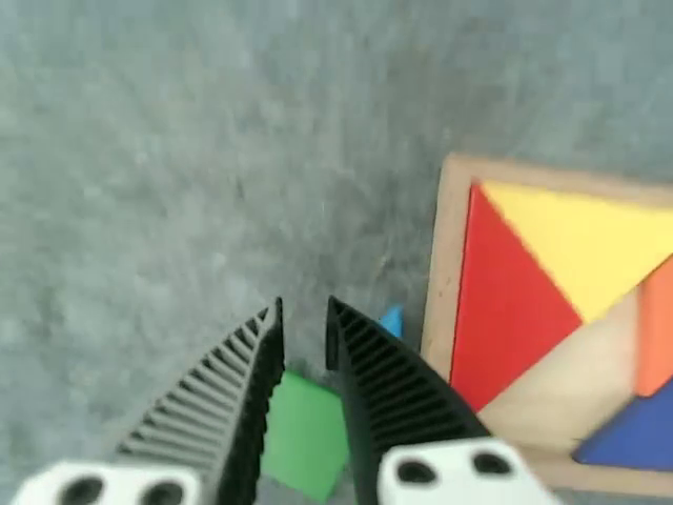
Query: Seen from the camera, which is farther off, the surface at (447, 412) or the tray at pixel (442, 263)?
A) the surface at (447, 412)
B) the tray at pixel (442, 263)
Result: B)
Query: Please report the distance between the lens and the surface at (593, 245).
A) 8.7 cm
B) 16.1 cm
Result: B)
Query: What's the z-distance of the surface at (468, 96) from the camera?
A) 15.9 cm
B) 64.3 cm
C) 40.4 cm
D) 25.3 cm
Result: A)
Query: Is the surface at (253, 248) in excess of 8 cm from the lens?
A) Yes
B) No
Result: A)
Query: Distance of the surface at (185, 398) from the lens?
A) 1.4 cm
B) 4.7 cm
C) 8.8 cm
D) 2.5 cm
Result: C)
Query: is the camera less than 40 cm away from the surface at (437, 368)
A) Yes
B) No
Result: A)
